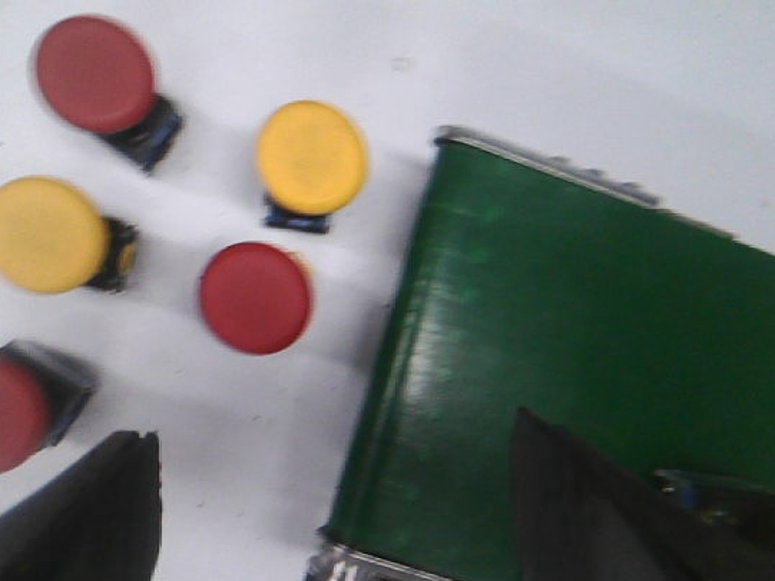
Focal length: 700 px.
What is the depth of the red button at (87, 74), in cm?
21.5
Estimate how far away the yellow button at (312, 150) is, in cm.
23.3
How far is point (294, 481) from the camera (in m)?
0.305
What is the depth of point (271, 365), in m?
0.303
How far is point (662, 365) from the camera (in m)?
0.255
